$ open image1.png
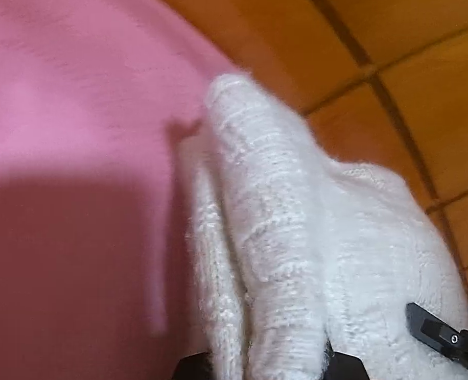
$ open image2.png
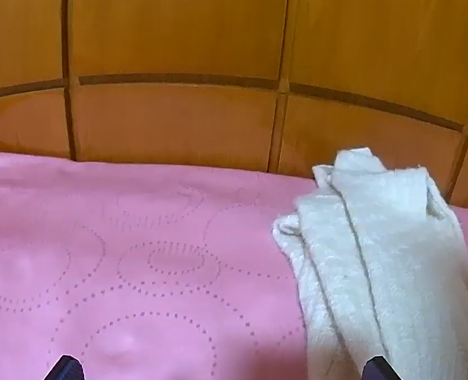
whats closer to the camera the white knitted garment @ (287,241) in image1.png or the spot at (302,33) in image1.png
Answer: The white knitted garment @ (287,241) in image1.png
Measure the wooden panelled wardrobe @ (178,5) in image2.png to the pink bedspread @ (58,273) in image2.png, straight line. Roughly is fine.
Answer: Approx. 14 in
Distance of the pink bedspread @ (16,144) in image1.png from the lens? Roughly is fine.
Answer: Approx. 4 in
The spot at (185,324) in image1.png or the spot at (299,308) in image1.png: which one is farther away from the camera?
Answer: The spot at (185,324) in image1.png
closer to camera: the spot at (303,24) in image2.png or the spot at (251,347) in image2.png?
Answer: The spot at (251,347) in image2.png
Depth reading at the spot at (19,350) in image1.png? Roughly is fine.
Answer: Approx. 3 in
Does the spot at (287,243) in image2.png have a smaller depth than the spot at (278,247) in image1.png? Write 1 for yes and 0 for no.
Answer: 0
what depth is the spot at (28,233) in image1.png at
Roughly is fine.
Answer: Approx. 4 in
